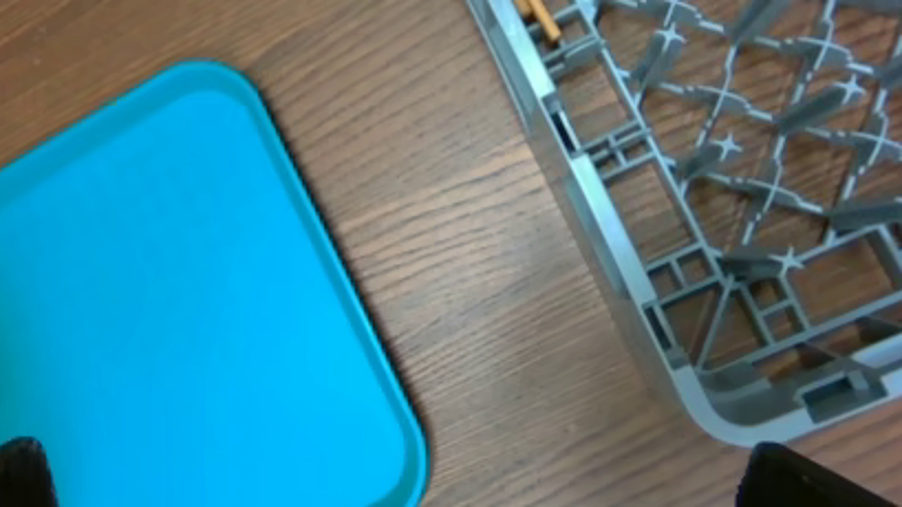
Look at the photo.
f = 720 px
**Distance from the end of the fingers to the grey dish rack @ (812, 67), please. Measure in millimetres. Leave out the unit.**
361

**The gripper needs to line up with the teal tray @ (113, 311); what side-to-side move does that take? Measure in millimetres.**
left 179

